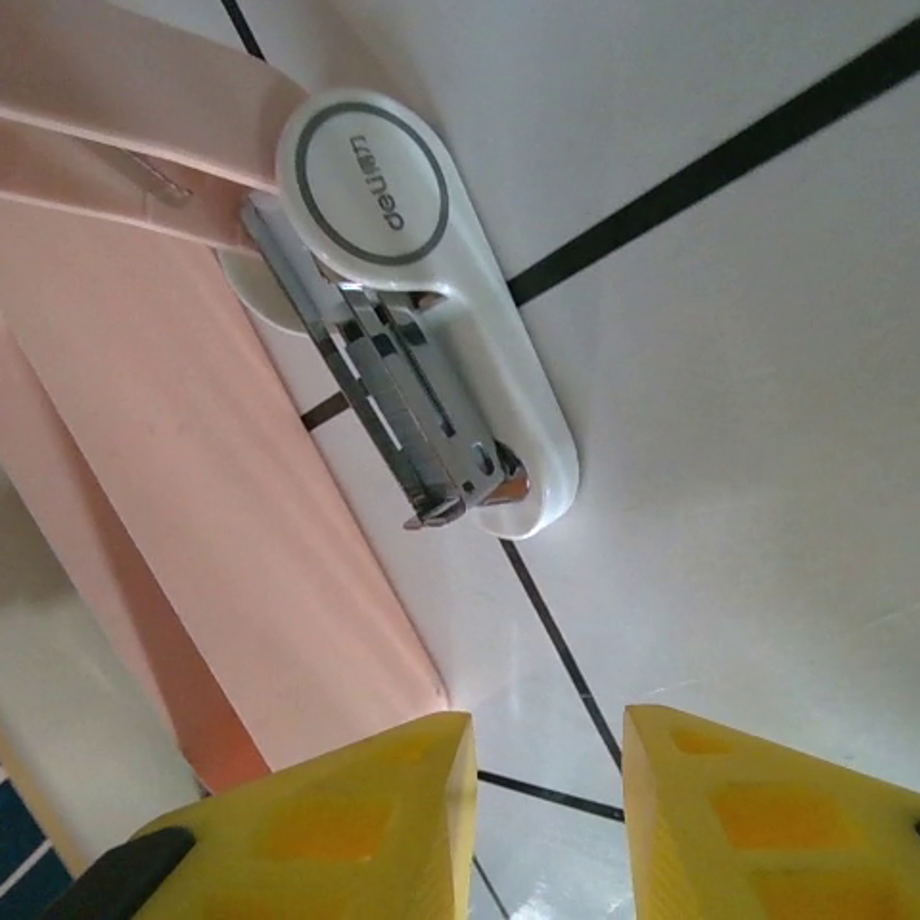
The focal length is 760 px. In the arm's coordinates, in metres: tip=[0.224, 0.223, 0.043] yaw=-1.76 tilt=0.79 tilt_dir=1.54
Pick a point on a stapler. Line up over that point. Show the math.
Stapler: pixel (493, 413)
Where the gripper would land: (693, 617)
Error right in the picture: about -0.032 m
Error up in the picture: about 0.025 m
Picture right, in the arm's axes = (cos(yaw), sin(yaw)) = (cos(-1.76), sin(-1.76)) = (-0.188, -0.982)
Picture up, in the arm's axes = (-sin(yaw), cos(yaw)) = (0.982, -0.188)
Move = error right * picture right + error up * picture up = -0.032 * (-0.188, -0.982) + 0.025 * (0.982, -0.188) = (0.031, 0.027) m
Goal = tip + move = (0.224, 0.223) + (0.031, 0.027) = (0.255, 0.250) m
Length of the move = sqrt(0.031^2 + 0.027^2) = 0.041 m
Already lined up (within 0.02 m)? 0.041 >= 0.02, so no
